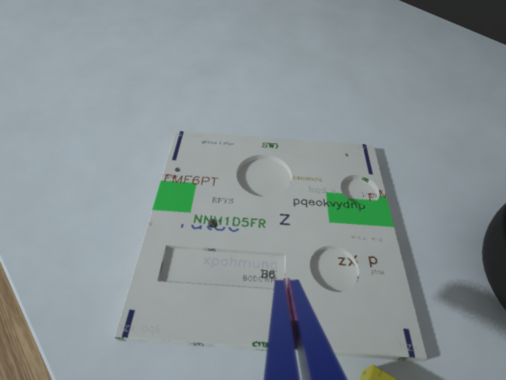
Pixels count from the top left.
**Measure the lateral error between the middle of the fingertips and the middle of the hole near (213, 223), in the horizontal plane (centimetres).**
8.3 cm

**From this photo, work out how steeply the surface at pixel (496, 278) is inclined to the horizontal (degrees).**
78 degrees

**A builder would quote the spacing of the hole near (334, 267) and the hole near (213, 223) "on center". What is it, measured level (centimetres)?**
8.7 cm

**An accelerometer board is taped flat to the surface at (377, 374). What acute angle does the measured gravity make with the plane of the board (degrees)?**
90 degrees

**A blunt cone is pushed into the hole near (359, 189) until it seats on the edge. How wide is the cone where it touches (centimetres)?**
3.0 cm

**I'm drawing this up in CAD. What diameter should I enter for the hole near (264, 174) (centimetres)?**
4.4 cm

